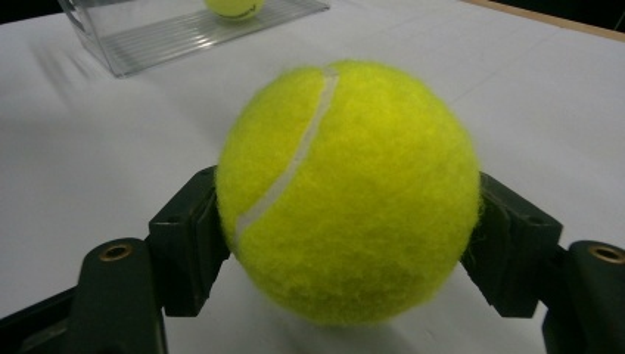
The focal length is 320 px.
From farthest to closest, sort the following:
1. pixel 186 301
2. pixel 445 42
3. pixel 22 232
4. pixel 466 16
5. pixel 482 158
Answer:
pixel 466 16 > pixel 445 42 > pixel 482 158 > pixel 22 232 > pixel 186 301

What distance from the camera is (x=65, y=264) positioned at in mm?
138

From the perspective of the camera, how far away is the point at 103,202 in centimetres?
16.3

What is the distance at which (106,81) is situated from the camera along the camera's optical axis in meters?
0.25

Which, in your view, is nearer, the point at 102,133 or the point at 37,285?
the point at 37,285

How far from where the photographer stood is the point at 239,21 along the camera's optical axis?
336mm

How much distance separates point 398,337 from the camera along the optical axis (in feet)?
0.39

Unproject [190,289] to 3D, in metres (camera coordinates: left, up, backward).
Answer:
(0.025, -0.023, -0.066)

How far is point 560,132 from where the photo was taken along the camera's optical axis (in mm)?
206

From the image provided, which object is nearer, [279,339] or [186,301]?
[186,301]

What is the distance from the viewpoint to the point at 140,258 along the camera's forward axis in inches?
2.34

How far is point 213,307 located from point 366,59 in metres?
0.23

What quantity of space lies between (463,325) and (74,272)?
16.1 centimetres

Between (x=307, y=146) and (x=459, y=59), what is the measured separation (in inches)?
10.93

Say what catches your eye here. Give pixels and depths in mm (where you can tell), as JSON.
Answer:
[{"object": "clear tray", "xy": [168, 33]}, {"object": "ball", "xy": [347, 193], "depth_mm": 51}]

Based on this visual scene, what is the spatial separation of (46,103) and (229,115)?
0.445 ft

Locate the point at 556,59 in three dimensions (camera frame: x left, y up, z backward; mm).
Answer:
(-215, 103, -279)

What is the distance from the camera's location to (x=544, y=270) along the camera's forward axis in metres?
0.07
